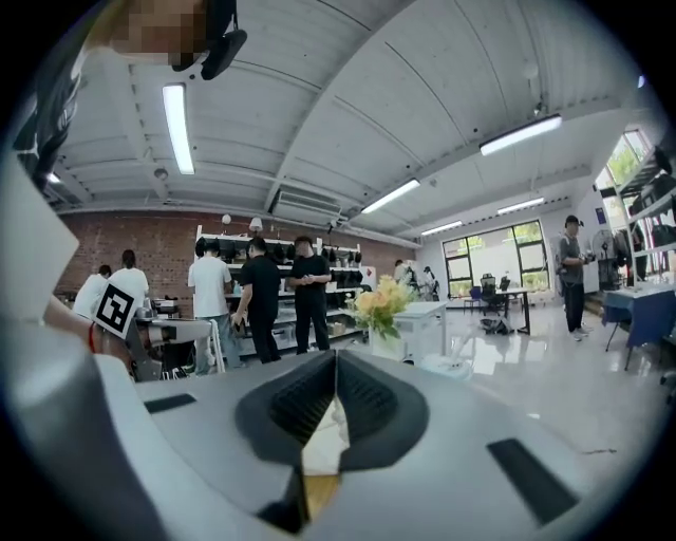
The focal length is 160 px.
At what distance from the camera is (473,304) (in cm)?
435.9

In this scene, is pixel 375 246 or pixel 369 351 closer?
pixel 369 351

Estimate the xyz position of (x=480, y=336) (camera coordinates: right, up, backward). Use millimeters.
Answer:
(2609, -1219, -2286)

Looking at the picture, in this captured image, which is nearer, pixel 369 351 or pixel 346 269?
pixel 369 351

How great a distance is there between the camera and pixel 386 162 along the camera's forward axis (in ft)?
7.334

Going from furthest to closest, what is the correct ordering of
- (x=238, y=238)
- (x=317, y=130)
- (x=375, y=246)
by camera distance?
(x=375, y=246), (x=238, y=238), (x=317, y=130)

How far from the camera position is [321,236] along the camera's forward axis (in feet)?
12.551

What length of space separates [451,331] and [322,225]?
150.81 inches

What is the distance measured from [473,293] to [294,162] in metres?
5.913

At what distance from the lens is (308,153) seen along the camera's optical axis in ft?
6.555

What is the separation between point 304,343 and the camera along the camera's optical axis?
2117 mm

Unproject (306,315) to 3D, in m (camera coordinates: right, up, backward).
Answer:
(-0.467, -0.608, -2.128)

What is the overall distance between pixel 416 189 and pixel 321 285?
9.230ft

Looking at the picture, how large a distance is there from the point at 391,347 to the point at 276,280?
1592mm

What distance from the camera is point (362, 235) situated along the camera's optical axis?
4.506 metres

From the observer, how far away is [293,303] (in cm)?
260.4

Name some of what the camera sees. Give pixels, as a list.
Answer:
- cream bag (325, 433)

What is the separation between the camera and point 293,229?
133.92 inches
